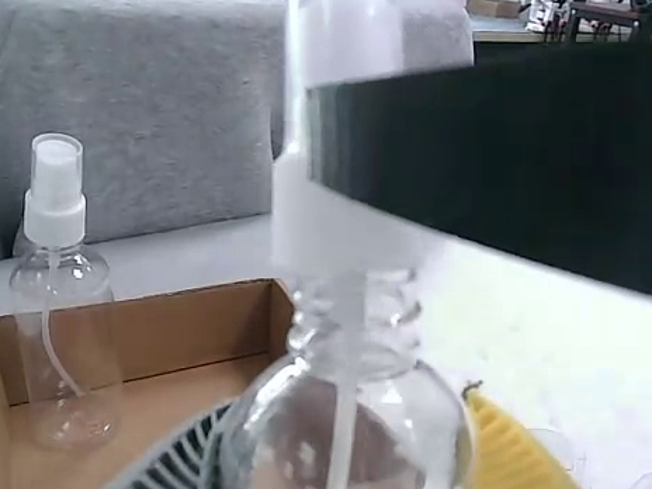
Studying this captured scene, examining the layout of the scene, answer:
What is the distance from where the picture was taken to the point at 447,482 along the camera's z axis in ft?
0.33

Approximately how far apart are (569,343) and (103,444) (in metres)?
0.32

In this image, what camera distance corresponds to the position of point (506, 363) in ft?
1.44

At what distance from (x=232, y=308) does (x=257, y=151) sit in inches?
7.80

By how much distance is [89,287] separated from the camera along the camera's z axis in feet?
1.08

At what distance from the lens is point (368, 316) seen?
0.10 metres

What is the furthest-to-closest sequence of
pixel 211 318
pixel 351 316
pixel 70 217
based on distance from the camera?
pixel 211 318 → pixel 70 217 → pixel 351 316

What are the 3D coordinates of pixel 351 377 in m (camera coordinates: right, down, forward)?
(0.004, 0.021, 0.100)

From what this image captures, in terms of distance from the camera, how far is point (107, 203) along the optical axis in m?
0.55

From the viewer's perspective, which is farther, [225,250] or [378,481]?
[225,250]

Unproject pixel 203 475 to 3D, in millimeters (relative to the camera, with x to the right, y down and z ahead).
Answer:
(-20, 37, 99)

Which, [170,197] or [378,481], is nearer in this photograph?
[378,481]

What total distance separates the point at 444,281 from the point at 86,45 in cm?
33.2

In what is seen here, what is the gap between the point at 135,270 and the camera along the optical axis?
53.6cm

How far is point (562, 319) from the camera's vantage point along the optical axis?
19.21 inches

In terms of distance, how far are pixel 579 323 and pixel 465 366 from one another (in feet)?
0.36

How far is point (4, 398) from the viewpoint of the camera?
378 millimetres
